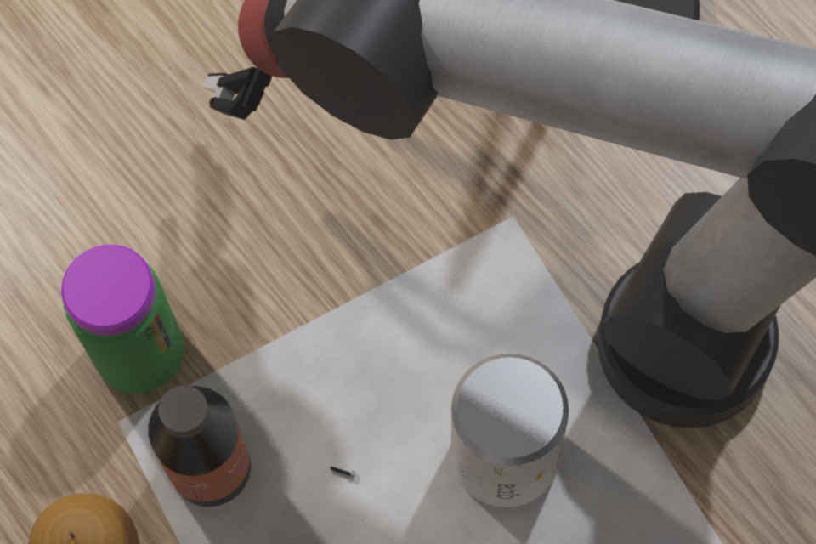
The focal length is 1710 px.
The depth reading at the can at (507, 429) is 41.9 inches.
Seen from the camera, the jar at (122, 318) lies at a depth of 42.6 inches.
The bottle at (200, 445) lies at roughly 42.1 inches from the camera.
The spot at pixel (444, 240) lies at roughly 48.6 inches from the camera.
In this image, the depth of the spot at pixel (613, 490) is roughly 45.7 inches.
